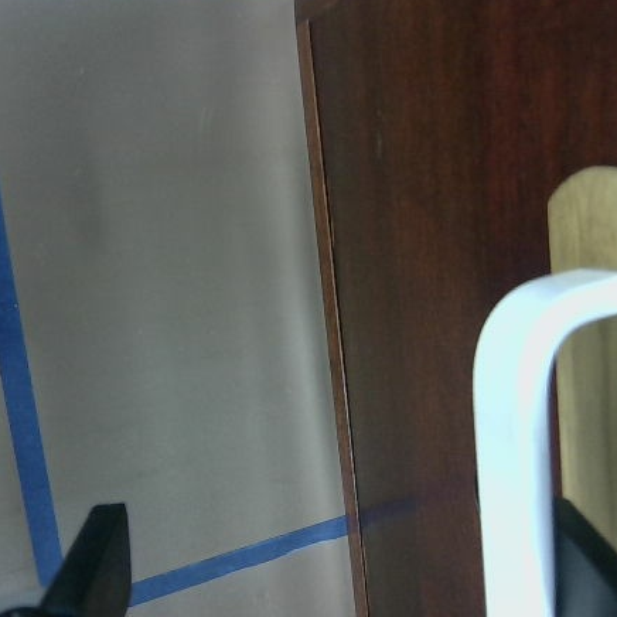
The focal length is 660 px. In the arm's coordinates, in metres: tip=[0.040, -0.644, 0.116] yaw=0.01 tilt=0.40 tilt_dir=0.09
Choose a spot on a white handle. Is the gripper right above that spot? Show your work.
White handle: pixel (531, 320)
Where the gripper would land: (195, 401)
Offset right in the picture ≈ 0.023 m
Offset up in the picture ≈ 0.052 m
Picture right, in the arm's axes = (cos(yaw), sin(yaw)) = (cos(0.01), sin(0.01)) = (1.000, 0.010)
Picture up, in the arm's axes = (-sin(yaw), cos(yaw)) = (-0.010, 1.000)
Move = offset right · picture right + offset up · picture up = 0.023 · (1.000, 0.010) + 0.052 · (-0.010, 1.000) = (0.022, 0.052) m
Target = tip + move = (0.040, -0.644) + (0.022, 0.052) = (0.062, -0.592) m
Distance to move = √(0.022² + 0.052²) = 0.056 m
Lined up (within 0.02 m)? 0.056 ≥ 0.02, so no
